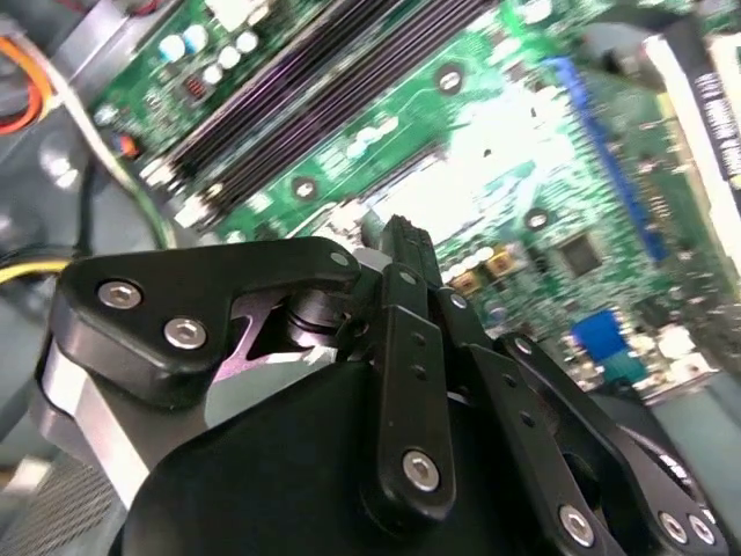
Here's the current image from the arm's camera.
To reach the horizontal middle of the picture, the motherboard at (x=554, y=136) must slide left.
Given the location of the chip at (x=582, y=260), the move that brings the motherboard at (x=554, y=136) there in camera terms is 2.6 cm to the right, 5.1 cm down and 3.0 cm forward.
